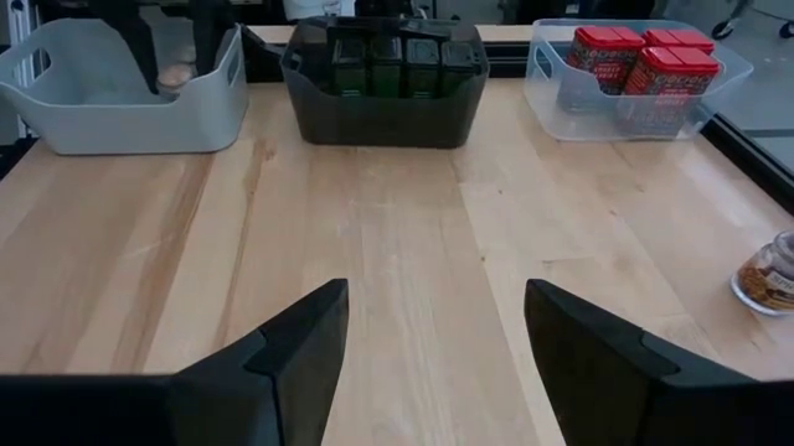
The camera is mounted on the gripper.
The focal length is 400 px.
The arm's lateral step to align the jaws with the jar at (762, 280) is 250 mm to the right.
Along where the gripper points, the separation between its tips and the jar at (762, 280) is 156 mm.
